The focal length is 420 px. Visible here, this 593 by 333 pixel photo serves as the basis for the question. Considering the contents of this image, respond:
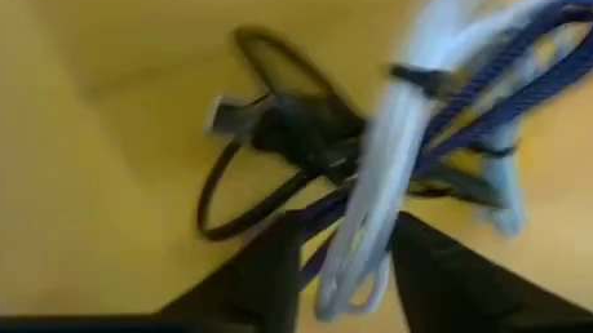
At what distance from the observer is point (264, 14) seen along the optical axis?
0.357ft

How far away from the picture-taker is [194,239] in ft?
0.446

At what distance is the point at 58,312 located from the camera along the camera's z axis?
13.2 centimetres

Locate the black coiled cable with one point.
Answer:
(268, 132)

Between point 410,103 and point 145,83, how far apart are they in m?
0.065

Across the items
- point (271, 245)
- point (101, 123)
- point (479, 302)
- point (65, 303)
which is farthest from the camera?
point (65, 303)

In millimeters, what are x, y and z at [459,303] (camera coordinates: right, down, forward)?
(26, 22, 66)

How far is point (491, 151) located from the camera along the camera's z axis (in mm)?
145

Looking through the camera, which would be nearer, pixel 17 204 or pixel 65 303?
pixel 17 204

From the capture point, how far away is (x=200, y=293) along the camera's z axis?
65 mm

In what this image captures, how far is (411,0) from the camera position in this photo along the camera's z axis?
124 millimetres

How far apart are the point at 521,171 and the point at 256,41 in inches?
6.12

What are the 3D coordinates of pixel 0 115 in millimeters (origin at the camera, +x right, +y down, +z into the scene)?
(-67, -12, 95)

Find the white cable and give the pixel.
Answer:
[411,125]

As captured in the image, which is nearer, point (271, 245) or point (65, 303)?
point (271, 245)

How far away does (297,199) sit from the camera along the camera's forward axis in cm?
13.7

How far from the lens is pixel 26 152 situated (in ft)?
0.335

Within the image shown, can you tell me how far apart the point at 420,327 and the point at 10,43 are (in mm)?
103
